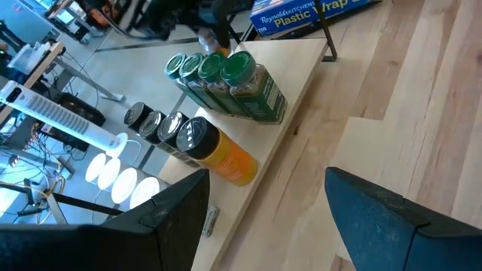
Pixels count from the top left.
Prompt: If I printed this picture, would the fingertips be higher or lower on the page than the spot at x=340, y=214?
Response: Higher.

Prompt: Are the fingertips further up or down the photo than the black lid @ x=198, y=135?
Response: Down.

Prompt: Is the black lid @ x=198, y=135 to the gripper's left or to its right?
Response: Left.

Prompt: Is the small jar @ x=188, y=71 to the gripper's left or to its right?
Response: Left.

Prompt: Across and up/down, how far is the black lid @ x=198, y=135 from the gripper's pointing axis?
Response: 2.3 inches left, 1.2 inches down.

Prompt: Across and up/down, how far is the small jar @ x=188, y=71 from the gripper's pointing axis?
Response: 3.4 inches left, 1.0 inches up.

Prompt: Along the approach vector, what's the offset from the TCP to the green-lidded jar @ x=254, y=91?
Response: 7.9 inches.

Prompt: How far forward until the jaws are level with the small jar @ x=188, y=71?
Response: 10.1 inches.

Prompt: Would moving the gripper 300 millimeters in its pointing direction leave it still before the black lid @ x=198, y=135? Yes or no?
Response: No.

